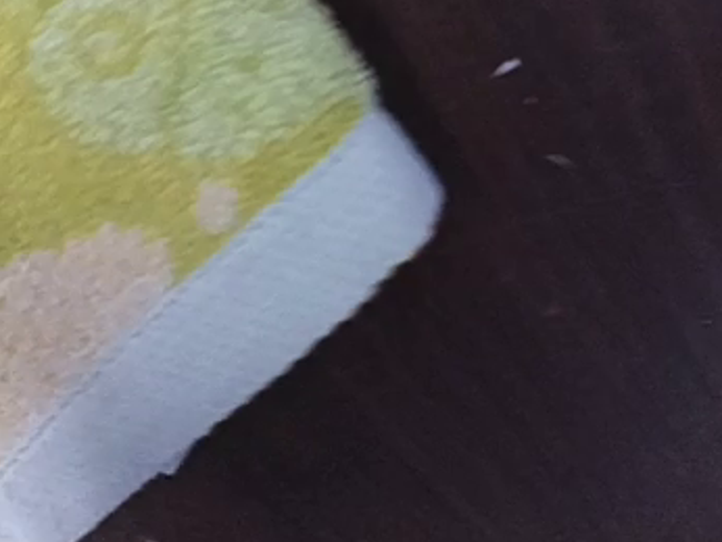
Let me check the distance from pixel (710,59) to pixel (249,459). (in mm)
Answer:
Around 135 mm
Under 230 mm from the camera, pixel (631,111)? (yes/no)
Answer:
Yes
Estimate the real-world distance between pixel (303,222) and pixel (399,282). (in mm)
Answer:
Around 37 mm
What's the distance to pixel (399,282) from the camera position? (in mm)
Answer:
Around 131 mm
